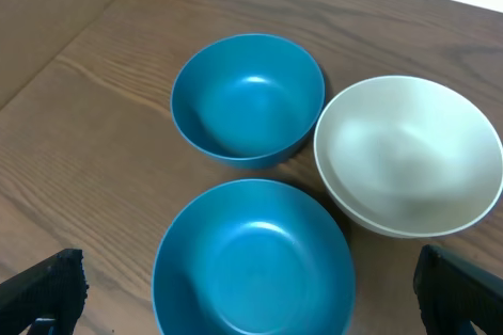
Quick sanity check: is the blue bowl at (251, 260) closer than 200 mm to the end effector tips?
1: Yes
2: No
2
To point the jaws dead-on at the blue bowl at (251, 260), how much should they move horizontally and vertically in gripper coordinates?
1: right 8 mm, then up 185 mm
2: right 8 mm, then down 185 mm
2
